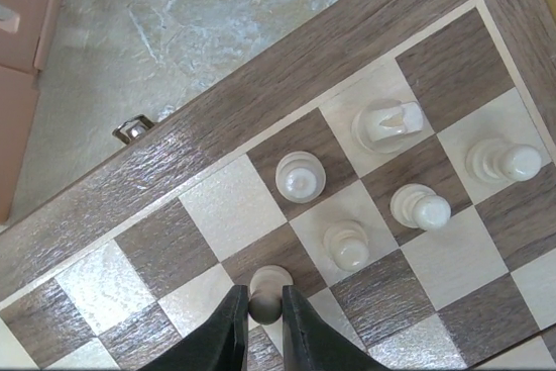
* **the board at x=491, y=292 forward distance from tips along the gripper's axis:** 0.9 centimeters.
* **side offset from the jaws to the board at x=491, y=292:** Right 8.6 centimeters.
